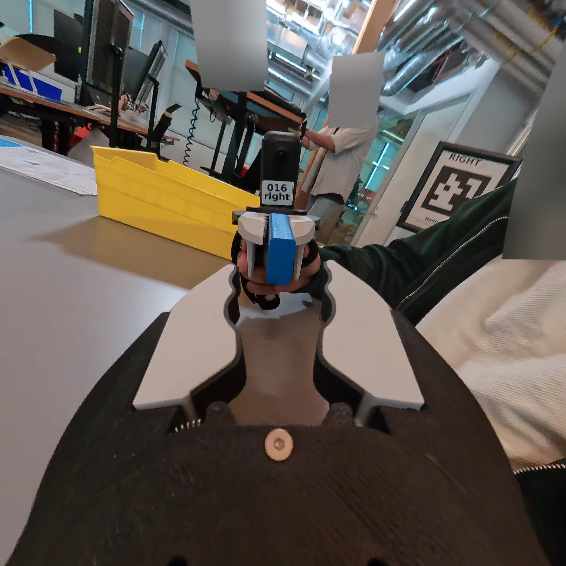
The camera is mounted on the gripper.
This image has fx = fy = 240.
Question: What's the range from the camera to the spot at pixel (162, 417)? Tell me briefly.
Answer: Depth: 6 cm.

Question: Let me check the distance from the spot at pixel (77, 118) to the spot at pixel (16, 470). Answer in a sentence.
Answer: It comes to 320 cm.

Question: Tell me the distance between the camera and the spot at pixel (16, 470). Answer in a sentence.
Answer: It's about 12 cm away.

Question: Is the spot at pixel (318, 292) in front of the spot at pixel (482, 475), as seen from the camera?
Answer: No

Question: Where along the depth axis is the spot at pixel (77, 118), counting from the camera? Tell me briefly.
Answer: Depth: 221 cm.

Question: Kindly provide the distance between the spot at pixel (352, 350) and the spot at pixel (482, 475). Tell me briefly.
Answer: roughly 4 cm

